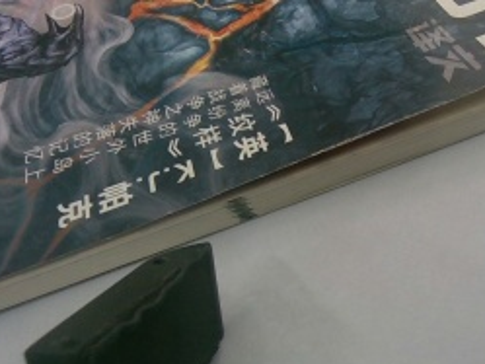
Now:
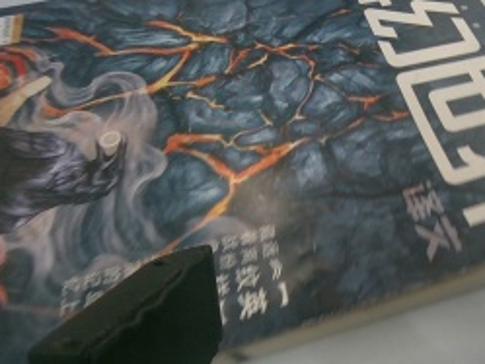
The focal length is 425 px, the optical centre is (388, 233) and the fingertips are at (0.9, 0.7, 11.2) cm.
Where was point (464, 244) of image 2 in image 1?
[483, 63]
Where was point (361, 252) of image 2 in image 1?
[369, 85]
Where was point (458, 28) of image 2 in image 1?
out of view
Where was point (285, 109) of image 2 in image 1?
out of view
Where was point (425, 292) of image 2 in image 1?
[445, 119]
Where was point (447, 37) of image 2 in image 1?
out of view
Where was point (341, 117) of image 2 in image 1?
out of view
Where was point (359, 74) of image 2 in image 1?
out of view
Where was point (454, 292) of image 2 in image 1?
[475, 131]
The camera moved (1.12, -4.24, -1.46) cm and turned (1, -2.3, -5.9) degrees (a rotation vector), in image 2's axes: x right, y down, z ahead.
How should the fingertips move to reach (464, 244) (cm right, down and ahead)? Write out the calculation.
Match in image 1: (483, 63)
Lens distortion: small
Corrected for the turn = (483, 63) rotated by (-1, 2.3, 5.9) degrees = (517, 81)
Shift in y = 81 - 244 = -163 px
Pixels from centre = 81 - 233 = -152 px
Depth = (focal length * move down - pixels from centre * move ahead) / shift = (425 * (-4.24) - (-152) * (-1.46)) / (-163) = (-1802 - 221.92) / (-163) = -2023.92 / (-163) = 12.4 cm
Right of the camera = (x - centre x) * depth / focal length = (464 - 388) * 12.4 / 425 = 2.2 cm
Down from the camera = (y - centre y) * depth / focal length = (244 - 233) * 12.4 / 425 = 0.3 cm
From the fingertips = (right, down, depth) - fingertips = (2.2, 0.3, 12.4) - (0.9, 0.7, 11.2) = (1.3, -0.4, 1.2) cm
Would the fingertips close on that exact spot? maybe
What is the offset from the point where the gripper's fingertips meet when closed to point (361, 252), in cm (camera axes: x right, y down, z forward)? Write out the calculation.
Match in image 1: (369, 85)
Lens distortion: small
Corrected for the turn = (369, 85) rotated by (-1, 2.3, 5.9) degrees = (401, 93)
Shift in y = 93 - 252 = -159 px
Pixels from centre = 93 - 233 = -140 px
Depth = (focal length * move down - pixels from centre * move ahead) / shift = (425 * (-4.24) - (-140) * (-1.46)) / (-159) = (-1802 - 204.4) / (-159) = -2006.4 / (-159) = 12.6 cm
Right of the camera = (x - centre x) * depth / focal length = (361 - 388) * 12.6 / 425 = -0.8 cm
Down from the camera = (y - centre y) * depth / focal length = (252 - 233) * 12.6 / 425 = 0.6 cm
From the fingertips = (right, down, depth) - fingertips = (-0.8, 0.6, 12.6) - (0.9, 0.7, 11.2) = (-1.7, -0.1, 1.4) cm
Would the fingertips close on that exact spot? maybe
